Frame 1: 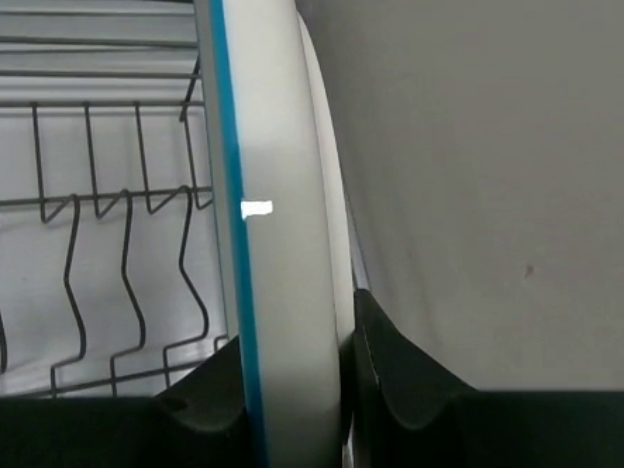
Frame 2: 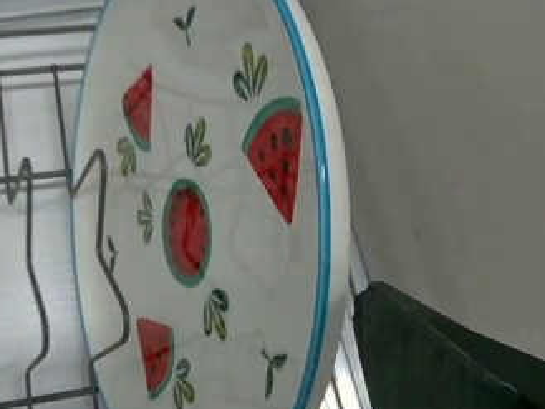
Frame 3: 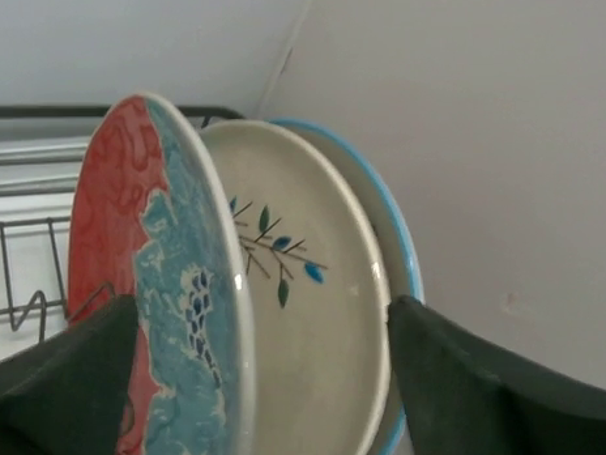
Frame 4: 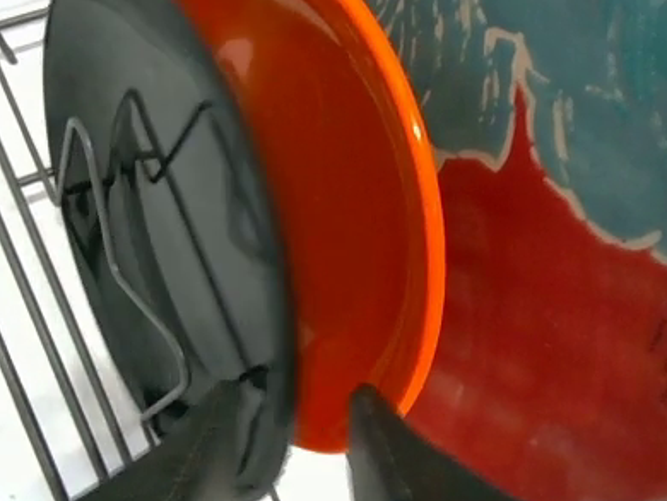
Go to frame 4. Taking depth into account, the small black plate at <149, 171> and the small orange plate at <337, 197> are 4.8 cm apart.
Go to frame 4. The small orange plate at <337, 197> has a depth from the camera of 16.6 cm.
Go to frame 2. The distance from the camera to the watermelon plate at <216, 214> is 22.4 cm.
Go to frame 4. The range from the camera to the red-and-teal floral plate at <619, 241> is 13.6 cm.
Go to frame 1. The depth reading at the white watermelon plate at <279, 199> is 7.4 cm.
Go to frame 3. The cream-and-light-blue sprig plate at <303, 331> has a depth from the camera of 23.2 cm.
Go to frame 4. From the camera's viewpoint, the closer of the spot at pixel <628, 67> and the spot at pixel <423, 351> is the spot at pixel <628, 67>.
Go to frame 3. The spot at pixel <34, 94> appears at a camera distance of 38.4 cm.
